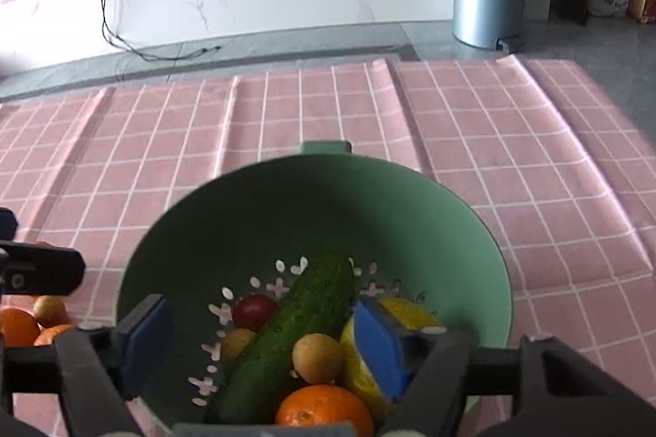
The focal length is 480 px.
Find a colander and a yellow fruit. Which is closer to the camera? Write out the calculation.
Colander: pixel (243, 234), depth: about 31.0 cm
Yellow fruit: pixel (315, 354), depth: about 21.5 cm
Depths: 21.5 < 31.0
Closer: yellow fruit
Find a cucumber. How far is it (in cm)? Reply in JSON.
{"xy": [258, 380], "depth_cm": 22.1}
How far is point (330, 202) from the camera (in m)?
0.31
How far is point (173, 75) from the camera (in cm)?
151.9
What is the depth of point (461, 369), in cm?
7.6
